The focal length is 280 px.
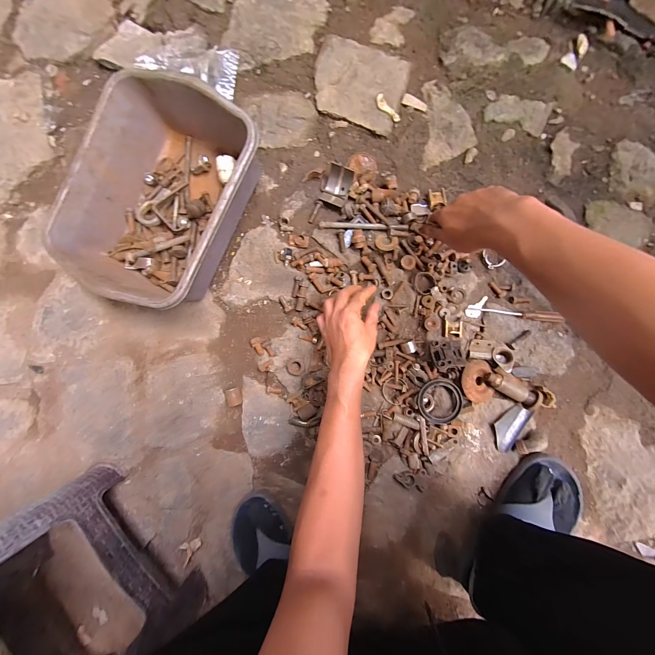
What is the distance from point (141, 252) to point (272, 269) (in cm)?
23.9

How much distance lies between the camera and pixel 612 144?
1.558 feet

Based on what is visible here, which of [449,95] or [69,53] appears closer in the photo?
[449,95]

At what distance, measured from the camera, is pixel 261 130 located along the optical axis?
0.524 metres

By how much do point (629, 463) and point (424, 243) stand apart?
1.593ft

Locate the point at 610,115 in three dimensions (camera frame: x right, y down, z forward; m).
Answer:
(0.487, -0.364, 0.481)

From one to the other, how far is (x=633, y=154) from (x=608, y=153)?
0.117 ft

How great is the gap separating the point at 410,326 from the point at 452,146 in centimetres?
32.7

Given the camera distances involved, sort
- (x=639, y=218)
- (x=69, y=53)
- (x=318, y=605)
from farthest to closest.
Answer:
(x=69, y=53)
(x=639, y=218)
(x=318, y=605)

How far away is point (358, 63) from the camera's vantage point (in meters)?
0.507

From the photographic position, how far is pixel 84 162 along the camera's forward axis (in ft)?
1.440

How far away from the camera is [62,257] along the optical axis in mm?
440

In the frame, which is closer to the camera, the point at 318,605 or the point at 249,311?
the point at 318,605

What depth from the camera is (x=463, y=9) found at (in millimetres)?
507

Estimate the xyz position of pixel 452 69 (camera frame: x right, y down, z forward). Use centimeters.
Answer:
(22.1, -45.6, 49.3)

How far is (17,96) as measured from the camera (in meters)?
0.569

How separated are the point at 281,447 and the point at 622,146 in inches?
30.81

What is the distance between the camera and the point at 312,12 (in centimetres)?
52.3

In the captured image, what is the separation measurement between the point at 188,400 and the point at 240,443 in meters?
0.125

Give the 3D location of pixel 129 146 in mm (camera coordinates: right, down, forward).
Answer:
(-347, -316, 489)

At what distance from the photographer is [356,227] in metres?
0.499

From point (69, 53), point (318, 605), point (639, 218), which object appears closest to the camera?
point (318, 605)

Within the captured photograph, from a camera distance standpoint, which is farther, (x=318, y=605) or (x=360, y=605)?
(x=360, y=605)
